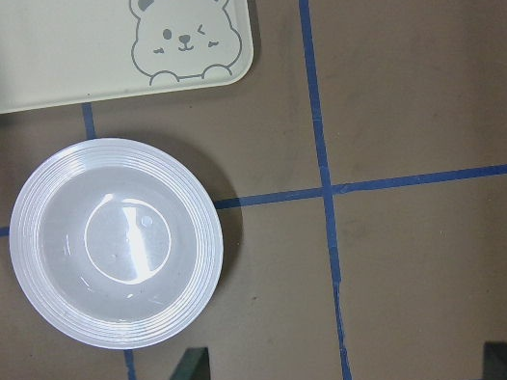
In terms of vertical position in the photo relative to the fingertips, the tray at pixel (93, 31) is further up.
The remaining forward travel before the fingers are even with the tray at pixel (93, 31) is 32.7 centimetres.
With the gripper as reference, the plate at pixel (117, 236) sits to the left.
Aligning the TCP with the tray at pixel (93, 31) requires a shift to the left.
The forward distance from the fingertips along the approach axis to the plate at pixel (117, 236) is 32.4 centimetres.
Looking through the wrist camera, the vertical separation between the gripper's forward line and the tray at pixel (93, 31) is 19.1 centimetres up.
